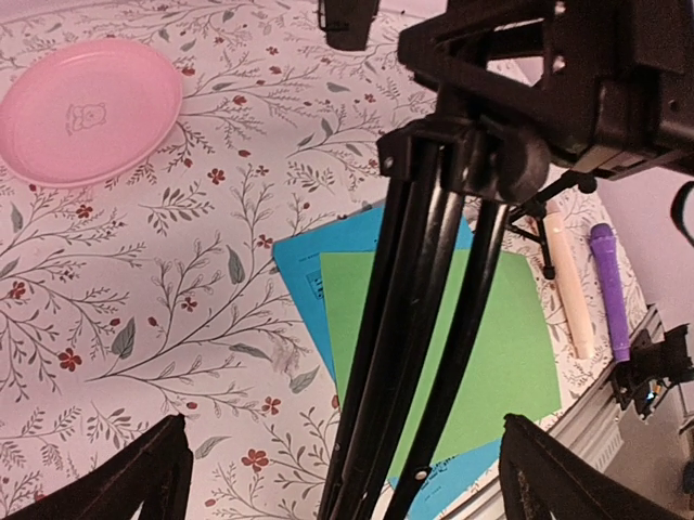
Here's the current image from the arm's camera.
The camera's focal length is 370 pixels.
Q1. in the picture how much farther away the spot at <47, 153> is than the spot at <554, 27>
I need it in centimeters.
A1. The spot at <47, 153> is farther by 17.4 cm.

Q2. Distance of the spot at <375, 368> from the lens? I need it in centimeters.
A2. The spot at <375, 368> sits about 13.0 cm away.

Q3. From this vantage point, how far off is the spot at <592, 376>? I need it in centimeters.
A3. Around 43.1 cm.

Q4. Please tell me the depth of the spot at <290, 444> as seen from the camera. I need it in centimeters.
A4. Its depth is about 26.4 cm.

